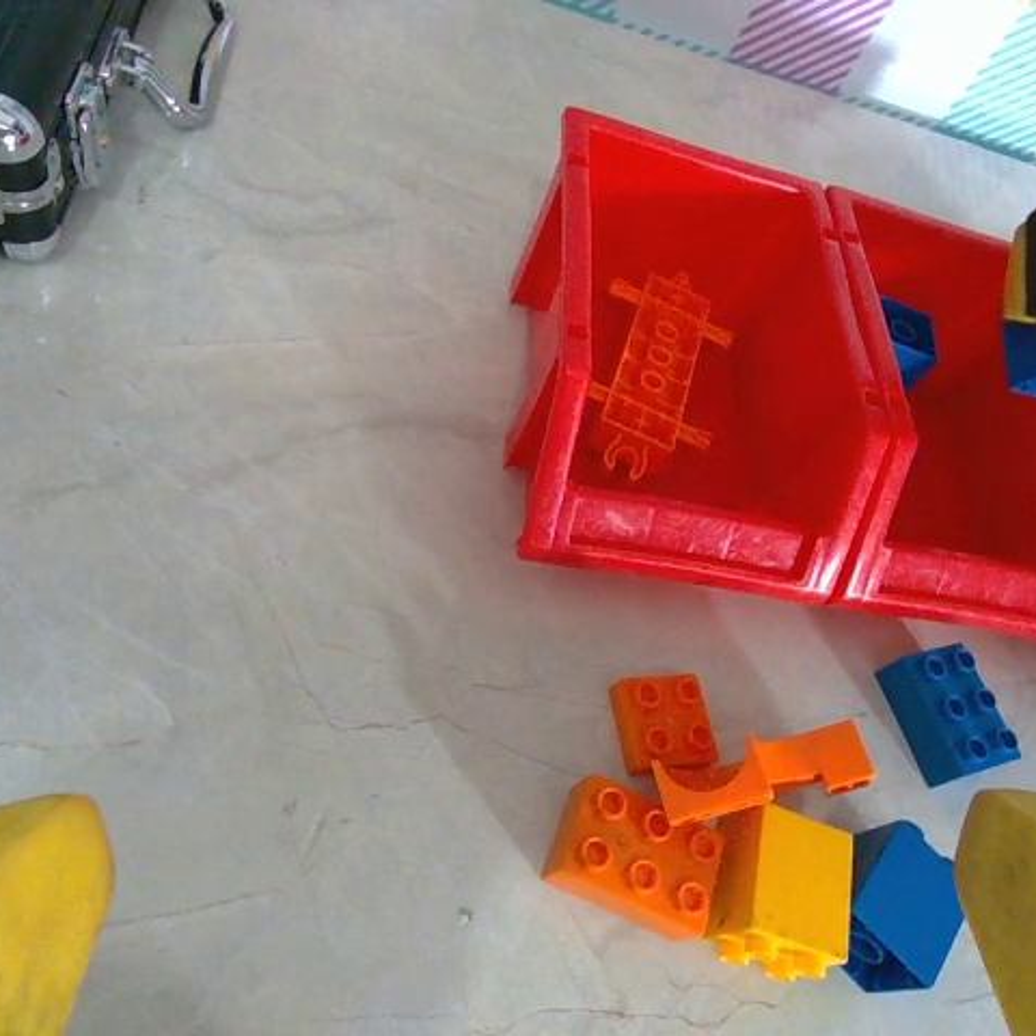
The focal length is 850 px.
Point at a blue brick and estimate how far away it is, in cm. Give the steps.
Position in the image: (937, 696)
Opposite edges: (920, 653), (977, 772)
Size in the image = sqrt((977 - 920)^2 + (772 - 653)^2) = 132 px
Physical size ≈ 4.6 cm
Distance from the camera = focal length * physical size / size in the image = 850 * 4.6 / 132 = 29.6 cm
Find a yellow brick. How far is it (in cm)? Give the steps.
Position in the image: (780, 916)
Opposite edges: (775, 976), (786, 810)
Size in the image = sqrt((786 - 775)^2 + (976 - 810)^2) = 166 px
Physical size ≈ 4.9 cm
Distance from the camera = focal length * physical size / size in the image = 850 * 4.9 / 166 = 25.1 cm
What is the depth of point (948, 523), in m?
0.40
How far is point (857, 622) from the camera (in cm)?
35.1
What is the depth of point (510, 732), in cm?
28.3
